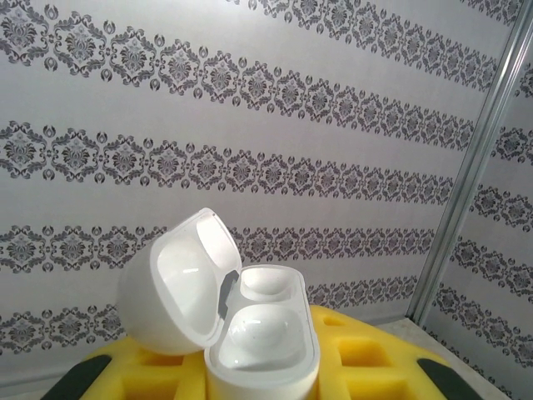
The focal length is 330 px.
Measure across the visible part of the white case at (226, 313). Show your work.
True span ≈ 3.8 cm
Edges: (142, 249), (314, 381)
Apparent span = √((314 - 142)² + (381 - 249)²) = 217 px
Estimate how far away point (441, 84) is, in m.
0.668
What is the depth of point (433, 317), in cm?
85.5
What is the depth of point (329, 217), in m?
0.656
